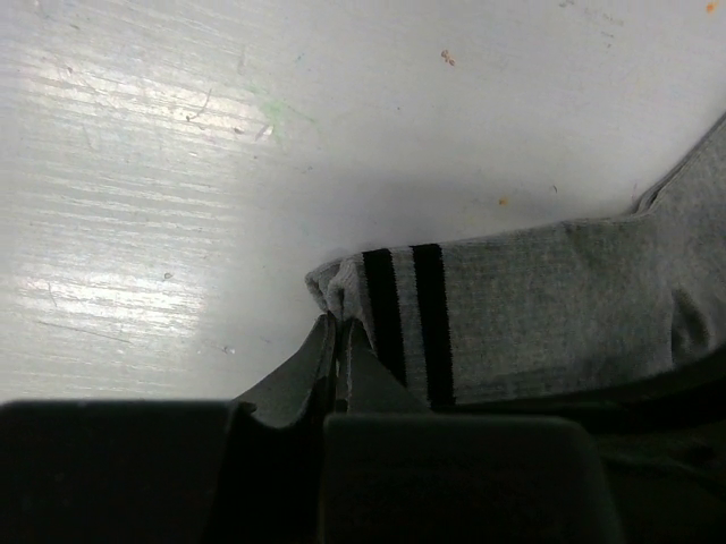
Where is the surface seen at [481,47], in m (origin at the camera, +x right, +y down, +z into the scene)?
(0.042, -0.081, 0.156)

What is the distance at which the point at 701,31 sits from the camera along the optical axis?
0.17 metres

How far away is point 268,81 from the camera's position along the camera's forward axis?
0.15 meters

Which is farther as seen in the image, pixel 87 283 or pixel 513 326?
pixel 513 326

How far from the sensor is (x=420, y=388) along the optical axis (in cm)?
17.4

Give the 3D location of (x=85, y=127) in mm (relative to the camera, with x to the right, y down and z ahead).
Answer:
(-88, -47, 140)

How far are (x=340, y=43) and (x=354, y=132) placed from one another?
2.9 cm

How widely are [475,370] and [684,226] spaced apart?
106 millimetres

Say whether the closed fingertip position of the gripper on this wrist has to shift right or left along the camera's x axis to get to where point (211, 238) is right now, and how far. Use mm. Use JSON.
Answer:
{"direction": "left", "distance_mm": 46}

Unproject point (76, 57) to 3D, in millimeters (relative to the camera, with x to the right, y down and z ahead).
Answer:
(-88, -67, 136)

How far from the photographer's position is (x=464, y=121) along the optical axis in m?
0.16

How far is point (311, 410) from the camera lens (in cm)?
7.4

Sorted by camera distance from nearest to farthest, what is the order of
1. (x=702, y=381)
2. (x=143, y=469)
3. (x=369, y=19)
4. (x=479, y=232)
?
(x=143, y=469) → (x=702, y=381) → (x=369, y=19) → (x=479, y=232)

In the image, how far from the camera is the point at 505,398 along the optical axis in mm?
182

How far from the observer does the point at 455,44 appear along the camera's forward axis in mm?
154

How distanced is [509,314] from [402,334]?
4.5 centimetres

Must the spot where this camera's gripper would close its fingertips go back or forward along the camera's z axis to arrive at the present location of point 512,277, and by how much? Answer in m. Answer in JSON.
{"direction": "forward", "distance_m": 0.026}

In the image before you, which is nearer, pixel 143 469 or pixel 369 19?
pixel 143 469

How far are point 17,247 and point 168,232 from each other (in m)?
0.05

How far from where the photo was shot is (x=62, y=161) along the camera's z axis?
141mm

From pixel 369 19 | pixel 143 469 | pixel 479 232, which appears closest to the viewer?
pixel 143 469

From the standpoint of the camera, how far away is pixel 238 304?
16.0cm

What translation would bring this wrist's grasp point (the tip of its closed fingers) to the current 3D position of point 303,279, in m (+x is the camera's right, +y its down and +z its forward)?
(-0.015, -0.016, 0.013)

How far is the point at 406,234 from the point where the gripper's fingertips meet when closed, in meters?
0.04

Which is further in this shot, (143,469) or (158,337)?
(158,337)

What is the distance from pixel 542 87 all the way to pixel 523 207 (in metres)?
0.04

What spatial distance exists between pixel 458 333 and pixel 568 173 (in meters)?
0.07
